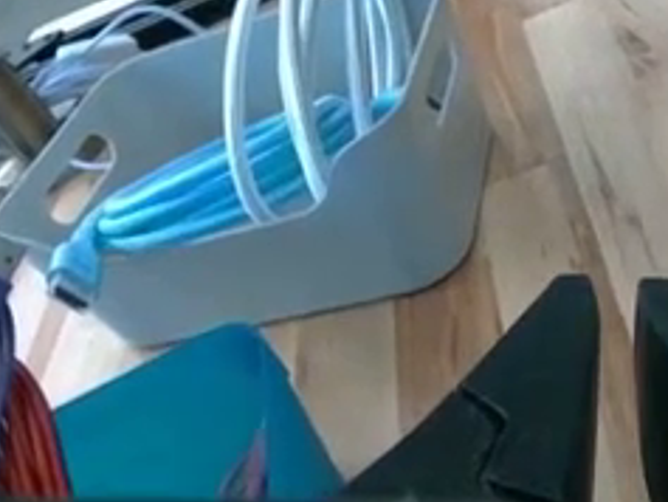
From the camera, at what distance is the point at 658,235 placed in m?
0.337

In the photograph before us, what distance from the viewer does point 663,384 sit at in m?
0.086

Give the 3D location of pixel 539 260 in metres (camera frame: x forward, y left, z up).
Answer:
(0.360, -0.082, -0.004)

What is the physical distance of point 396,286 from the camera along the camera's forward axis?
37.7 centimetres

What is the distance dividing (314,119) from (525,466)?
0.284 metres

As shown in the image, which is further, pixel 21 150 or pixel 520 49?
pixel 21 150

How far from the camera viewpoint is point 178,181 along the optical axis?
0.390 meters

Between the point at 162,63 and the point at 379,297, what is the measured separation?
0.192 metres

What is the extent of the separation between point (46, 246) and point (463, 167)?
174 millimetres

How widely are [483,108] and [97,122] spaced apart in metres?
0.193

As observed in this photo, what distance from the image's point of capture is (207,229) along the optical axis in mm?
383

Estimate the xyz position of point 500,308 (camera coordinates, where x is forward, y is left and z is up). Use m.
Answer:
(0.353, -0.065, -0.023)

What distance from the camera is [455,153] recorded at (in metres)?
0.385

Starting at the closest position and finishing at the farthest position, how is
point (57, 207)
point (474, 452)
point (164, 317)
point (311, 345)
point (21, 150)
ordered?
point (474, 452) → point (311, 345) → point (164, 317) → point (57, 207) → point (21, 150)

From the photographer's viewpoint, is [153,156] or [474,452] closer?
[474,452]

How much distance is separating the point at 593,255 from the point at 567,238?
0.017m

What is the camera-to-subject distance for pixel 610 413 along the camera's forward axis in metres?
0.291

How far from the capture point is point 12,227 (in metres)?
0.436

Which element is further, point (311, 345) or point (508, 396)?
point (311, 345)

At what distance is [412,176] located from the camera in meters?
0.353

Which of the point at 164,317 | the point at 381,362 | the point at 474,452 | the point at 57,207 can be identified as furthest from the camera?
the point at 57,207

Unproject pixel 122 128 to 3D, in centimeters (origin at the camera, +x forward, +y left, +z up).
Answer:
(49.3, 10.4, 6.3)

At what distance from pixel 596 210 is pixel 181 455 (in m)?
0.181
